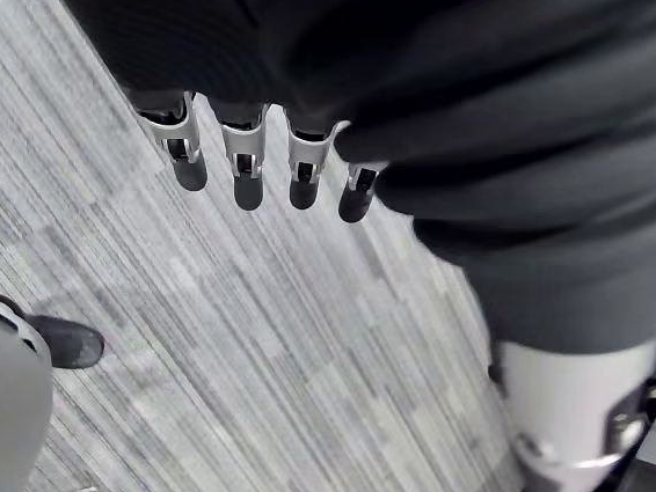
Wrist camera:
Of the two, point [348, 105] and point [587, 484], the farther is point [587, 484].
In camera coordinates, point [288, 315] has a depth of 0.69 meters.
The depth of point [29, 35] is 0.52 meters.
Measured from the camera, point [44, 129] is 0.52 meters away.
